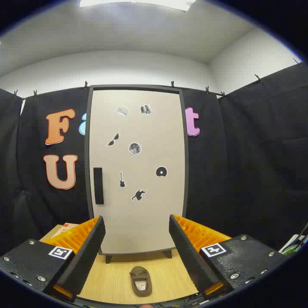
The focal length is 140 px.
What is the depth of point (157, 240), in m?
0.486
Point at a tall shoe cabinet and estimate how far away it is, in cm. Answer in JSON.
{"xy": [137, 171], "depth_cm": 46.5}
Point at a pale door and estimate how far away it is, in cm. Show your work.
Location: (153, 214)
Opposite edges: (93, 171), (185, 171)
Size in the image = 185 - 93 = 92 px
Physical size: about 32.2 cm
Distance = focal length * physical size / size in the image = 140 * 32.2 / 92 = 49.0 cm
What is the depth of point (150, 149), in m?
0.469
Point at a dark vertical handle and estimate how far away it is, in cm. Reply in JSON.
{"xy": [98, 186], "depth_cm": 44.6}
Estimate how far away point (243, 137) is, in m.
0.848
